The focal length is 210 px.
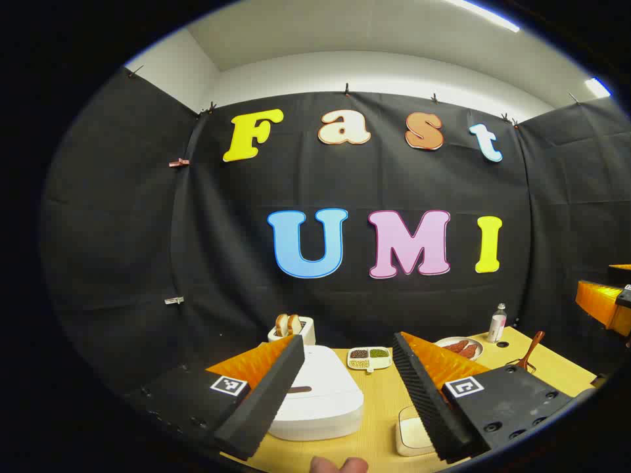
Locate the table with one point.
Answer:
(378,426)

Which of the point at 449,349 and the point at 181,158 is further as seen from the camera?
the point at 181,158

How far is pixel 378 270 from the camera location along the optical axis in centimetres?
78.4

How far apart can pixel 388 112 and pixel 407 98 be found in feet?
0.573

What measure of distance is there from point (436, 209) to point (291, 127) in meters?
0.774

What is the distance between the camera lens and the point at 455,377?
56 millimetres

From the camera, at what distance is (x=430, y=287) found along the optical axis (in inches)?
28.79

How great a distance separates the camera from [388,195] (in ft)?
2.578

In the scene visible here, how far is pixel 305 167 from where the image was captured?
843 millimetres

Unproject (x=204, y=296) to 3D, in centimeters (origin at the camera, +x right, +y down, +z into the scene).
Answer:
(-52.7, 30.8, 84.8)

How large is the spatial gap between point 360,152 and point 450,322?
92.5 centimetres

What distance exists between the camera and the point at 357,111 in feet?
2.725

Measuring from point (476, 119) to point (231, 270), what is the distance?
57.71 inches

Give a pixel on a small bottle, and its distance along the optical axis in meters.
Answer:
(497, 322), 0.504 meters

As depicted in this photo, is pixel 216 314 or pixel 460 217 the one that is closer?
pixel 460 217

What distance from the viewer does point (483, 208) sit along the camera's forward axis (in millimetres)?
691

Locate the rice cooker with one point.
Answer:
(318, 401)

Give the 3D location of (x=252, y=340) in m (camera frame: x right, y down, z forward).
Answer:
(-0.311, 0.536, 0.830)

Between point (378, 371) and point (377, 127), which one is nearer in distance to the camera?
point (378, 371)

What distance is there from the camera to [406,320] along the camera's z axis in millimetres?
745
